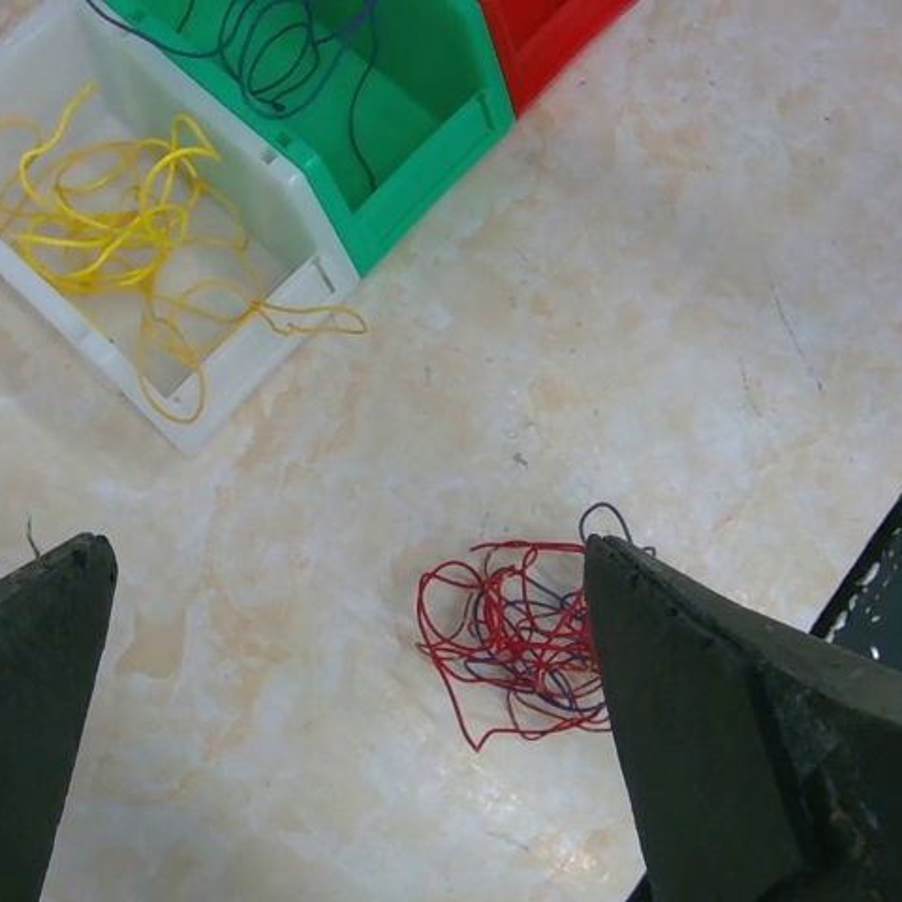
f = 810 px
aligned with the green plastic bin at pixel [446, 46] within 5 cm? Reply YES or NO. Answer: NO
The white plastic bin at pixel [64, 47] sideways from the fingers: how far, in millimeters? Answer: Around 130 mm left.
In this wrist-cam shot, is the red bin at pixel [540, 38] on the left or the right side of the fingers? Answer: Right, as far as I can tell.
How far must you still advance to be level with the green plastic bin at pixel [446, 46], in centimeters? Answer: That'd be 32.7 cm.
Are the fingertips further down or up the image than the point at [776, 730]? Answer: The fingertips are further up in the image.
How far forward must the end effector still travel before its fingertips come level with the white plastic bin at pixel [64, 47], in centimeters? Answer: 29.9 cm ahead.
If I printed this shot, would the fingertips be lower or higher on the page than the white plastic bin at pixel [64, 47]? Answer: The fingertips are lower in the shot.
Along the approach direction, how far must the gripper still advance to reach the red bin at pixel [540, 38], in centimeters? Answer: Estimated 33.9 cm.
